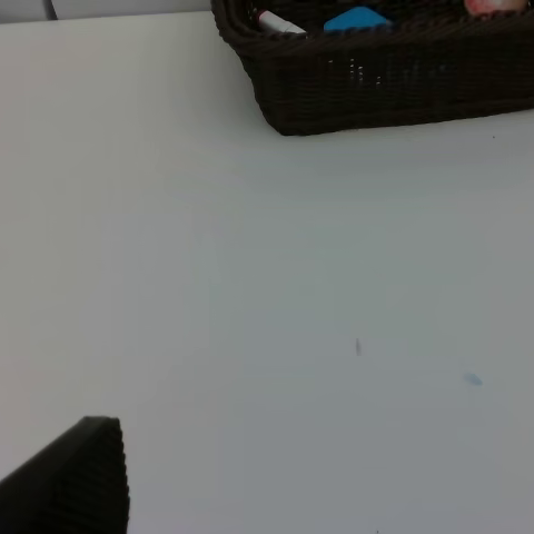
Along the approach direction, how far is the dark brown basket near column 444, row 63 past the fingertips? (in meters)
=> That'd be 0.383 m.
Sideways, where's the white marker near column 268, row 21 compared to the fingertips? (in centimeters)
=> Close to 3.9 cm left.
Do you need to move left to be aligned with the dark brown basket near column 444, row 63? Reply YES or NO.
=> NO
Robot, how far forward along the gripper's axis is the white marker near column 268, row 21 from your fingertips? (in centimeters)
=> The white marker near column 268, row 21 is 42.9 cm ahead.
